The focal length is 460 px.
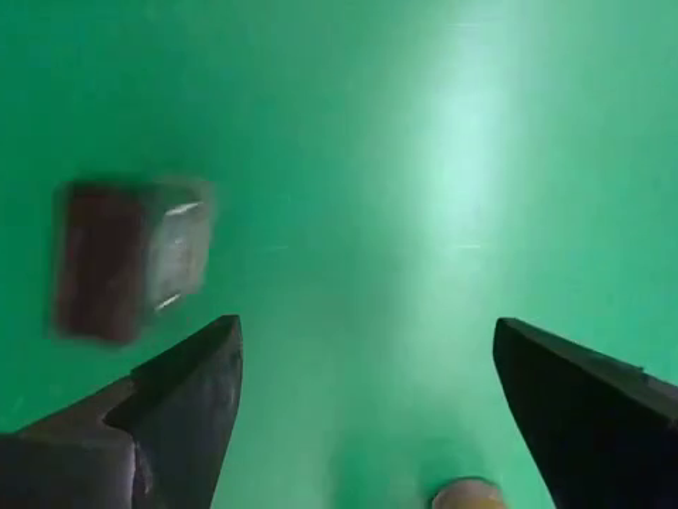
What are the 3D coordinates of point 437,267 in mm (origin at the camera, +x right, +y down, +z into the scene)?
(51, 7, 241)

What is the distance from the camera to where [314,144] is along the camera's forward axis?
229 millimetres

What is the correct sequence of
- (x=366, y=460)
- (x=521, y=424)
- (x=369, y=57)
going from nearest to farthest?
(x=521, y=424) → (x=369, y=57) → (x=366, y=460)

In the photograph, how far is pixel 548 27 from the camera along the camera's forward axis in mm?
222

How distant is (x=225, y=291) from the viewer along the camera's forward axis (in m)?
0.241

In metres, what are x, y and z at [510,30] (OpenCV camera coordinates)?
(0.082, -0.108, 0.222)

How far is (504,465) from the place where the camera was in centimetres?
26.2

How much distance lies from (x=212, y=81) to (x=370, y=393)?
18.2 centimetres

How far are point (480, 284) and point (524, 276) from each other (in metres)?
0.023

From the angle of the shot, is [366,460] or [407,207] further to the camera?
[366,460]

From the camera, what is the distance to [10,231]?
0.233 meters

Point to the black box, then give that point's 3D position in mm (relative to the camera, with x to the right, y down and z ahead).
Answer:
(132,262), at (-71, 3, 154)

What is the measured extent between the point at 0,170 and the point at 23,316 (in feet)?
0.253

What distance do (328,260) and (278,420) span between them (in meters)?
0.095

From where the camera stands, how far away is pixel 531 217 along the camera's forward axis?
0.780 feet

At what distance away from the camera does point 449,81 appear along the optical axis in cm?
22.5

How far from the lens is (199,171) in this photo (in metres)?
0.230

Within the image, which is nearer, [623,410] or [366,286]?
[623,410]
